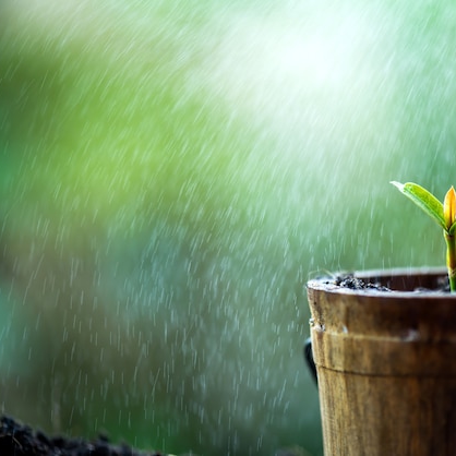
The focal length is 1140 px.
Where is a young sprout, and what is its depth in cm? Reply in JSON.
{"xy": [452, 216], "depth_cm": 50.4}
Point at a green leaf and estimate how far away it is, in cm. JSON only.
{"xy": [423, 201], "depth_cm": 50.1}
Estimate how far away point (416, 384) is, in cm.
45.5
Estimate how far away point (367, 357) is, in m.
0.461
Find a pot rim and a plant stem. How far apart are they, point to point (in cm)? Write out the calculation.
Pot rim: at (431, 292), depth ≈ 46.0 cm
Plant stem: at (453, 261), depth ≈ 50.3 cm
Gap across the image ≈ 1.8 cm
Depth gap = 50.3 - 46.0 = 4.3 cm
Total distance = sqrt(gap across the image^2 + depth gap^2) = sqrt(1.8^2 + 4.3^2) = 4.7 cm
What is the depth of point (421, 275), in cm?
56.4
